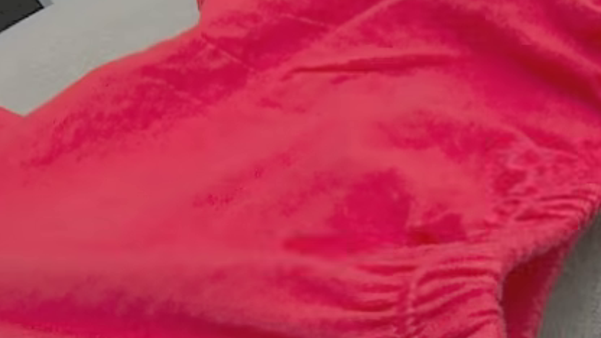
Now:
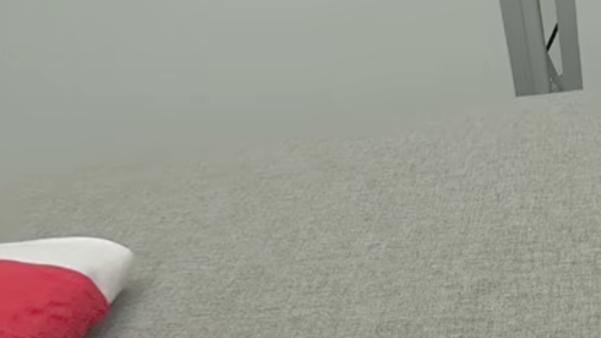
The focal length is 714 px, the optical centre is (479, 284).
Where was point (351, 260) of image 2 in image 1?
out of view
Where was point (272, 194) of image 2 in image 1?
out of view
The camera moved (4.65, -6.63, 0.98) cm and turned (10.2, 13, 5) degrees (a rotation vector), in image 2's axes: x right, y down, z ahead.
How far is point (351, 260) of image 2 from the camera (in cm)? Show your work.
Same point in image 1: out of view, so can't triangulate
Depth by eye ≈ 27.2 cm
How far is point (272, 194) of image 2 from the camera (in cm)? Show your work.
Same point in image 1: out of view, so can't triangulate
Depth by eye ≈ 33.6 cm
